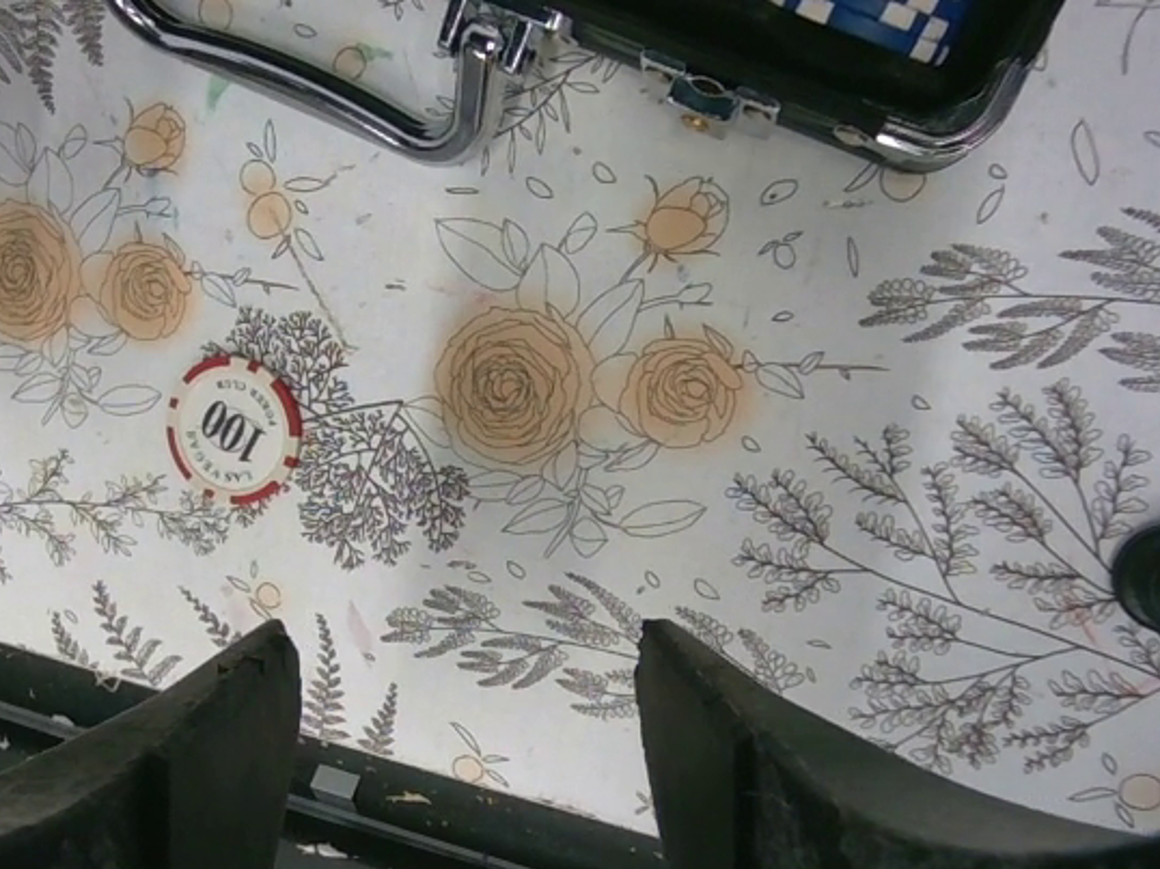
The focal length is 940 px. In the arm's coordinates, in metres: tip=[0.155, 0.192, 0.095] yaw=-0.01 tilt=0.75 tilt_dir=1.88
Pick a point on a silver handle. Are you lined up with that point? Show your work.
Silver handle: pixel (205, 44)
Where the gripper would land if lowered straight down: (574, 539)
Gap right in the image ≈ -0.092 m
Gap up in the image ≈ 0.124 m
Image right, in the arm's axes = (cos(yaw), sin(yaw)) = (cos(-0.01), sin(-0.01)) = (1.000, -0.010)
Image up, in the arm's axes = (-sin(yaw), cos(yaw)) = (0.010, 1.000)
Move = gap right × image right + gap up × image up = -0.092 × (1.000, -0.010) + 0.124 × (0.010, 1.000) = (-0.091, 0.125) m
New position = tip + move = (0.155, 0.192) + (-0.091, 0.125) = (0.064, 0.317) m
Distance to move = √((-0.091)² + 0.125²) = 0.155 m
Lined up (within 0.02 m)? 0.155 ≥ 0.02, so no
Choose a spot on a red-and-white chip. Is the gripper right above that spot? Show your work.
Red-and-white chip: pixel (231, 421)
Where the gripper would land if lowered straight down: (574, 539)
Gap right in the image ≈ -0.093 m
Gap up in the image ≈ 0.030 m
Image right, in the arm's axes = (cos(yaw), sin(yaw)) = (cos(-0.01), sin(-0.01)) = (1.000, -0.010)
Image up, in the arm's axes = (-sin(yaw), cos(yaw)) = (0.010, 1.000)
Move = gap right × image right + gap up × image up = -0.093 × (1.000, -0.010) + 0.030 × (0.010, 1.000) = (-0.093, 0.031) m
New position = tip + move = (0.155, 0.192) + (-0.093, 0.031) = (0.062, 0.223) m
Distance to move = √((-0.093)² + 0.031²) = 0.098 m
Lined up (within 0.02 m)? 0.098 ≥ 0.02, so no
